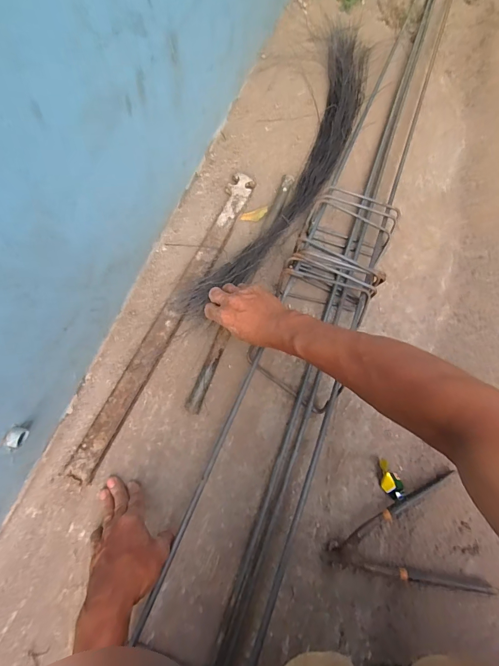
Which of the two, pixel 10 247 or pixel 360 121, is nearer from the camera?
pixel 10 247

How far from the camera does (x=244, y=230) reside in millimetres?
660

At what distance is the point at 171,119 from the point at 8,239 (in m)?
0.345

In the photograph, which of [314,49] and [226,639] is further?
[314,49]

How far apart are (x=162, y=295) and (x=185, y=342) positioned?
0.095m

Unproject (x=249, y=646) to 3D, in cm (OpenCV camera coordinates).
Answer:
(0.0, 38.3, 42.9)

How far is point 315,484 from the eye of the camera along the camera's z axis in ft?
1.686

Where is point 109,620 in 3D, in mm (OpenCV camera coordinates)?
(-127, 260, 318)

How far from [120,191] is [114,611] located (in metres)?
0.465

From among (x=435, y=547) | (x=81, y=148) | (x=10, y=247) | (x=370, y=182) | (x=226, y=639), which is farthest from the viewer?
(x=370, y=182)

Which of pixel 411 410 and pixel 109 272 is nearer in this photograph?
pixel 411 410

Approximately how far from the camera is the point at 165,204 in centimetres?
59.2

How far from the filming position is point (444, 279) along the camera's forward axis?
660 mm

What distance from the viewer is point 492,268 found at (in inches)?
26.20

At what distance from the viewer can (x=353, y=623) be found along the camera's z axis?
45.3 centimetres

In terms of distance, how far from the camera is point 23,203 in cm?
31.0

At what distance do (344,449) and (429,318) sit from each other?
287mm

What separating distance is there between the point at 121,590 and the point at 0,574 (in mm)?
220

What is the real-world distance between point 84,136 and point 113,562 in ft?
1.428

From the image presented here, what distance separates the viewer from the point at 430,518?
19.63 inches

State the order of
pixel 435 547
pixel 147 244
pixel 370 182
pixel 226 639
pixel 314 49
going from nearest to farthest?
pixel 226 639 < pixel 435 547 < pixel 147 244 < pixel 370 182 < pixel 314 49

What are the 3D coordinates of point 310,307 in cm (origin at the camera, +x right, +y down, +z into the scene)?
(10.8, -4.5, 62.1)

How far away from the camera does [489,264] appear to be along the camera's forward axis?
67.0 cm
